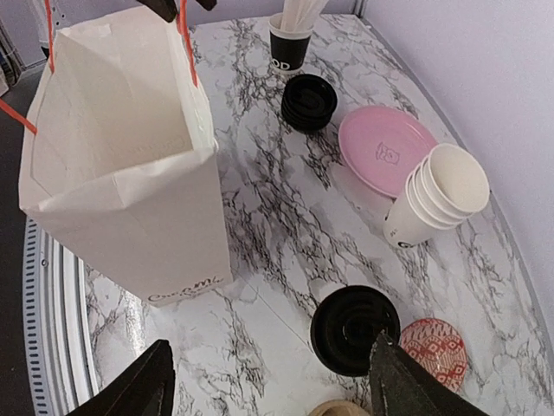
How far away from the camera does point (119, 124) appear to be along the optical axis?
308mm

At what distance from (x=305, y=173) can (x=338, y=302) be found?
244 millimetres

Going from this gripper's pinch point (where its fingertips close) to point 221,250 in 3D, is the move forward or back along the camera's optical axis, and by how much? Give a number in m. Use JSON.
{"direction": "forward", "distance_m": 0.165}

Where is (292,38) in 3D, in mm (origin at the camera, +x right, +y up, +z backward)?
(40, 305, -486)

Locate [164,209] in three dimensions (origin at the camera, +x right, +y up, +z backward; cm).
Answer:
(-6.1, -0.2, -16.5)

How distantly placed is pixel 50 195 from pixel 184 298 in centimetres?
24.4

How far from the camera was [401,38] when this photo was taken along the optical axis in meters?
0.637

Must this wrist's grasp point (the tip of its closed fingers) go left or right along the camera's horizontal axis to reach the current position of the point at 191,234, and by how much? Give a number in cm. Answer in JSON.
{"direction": "left", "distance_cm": 5.7}

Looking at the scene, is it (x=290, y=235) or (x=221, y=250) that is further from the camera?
(x=290, y=235)

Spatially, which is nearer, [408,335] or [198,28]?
[408,335]

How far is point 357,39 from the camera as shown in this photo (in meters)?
0.668

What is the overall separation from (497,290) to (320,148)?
392 mm

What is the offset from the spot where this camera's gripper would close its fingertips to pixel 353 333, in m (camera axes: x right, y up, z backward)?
(0.073, -0.061, -0.149)

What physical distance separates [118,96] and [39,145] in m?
0.150

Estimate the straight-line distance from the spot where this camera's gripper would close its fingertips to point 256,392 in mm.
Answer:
283

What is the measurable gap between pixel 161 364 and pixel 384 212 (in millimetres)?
417

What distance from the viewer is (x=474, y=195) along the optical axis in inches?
11.31

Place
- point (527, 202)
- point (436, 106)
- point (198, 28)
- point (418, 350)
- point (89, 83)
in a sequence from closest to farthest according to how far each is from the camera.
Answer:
1. point (89, 83)
2. point (418, 350)
3. point (527, 202)
4. point (436, 106)
5. point (198, 28)

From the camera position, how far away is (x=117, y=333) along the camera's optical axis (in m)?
0.335

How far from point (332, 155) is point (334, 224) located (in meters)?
0.124

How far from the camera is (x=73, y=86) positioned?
0.224 m

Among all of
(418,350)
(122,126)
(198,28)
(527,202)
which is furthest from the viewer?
(198,28)

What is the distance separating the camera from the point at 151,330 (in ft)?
1.119

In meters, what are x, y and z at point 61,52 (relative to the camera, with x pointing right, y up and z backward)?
(-0.188, 0.138, -0.198)

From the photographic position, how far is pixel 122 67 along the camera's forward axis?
258mm

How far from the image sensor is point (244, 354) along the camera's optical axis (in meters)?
0.338

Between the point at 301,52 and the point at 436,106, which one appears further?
the point at 436,106
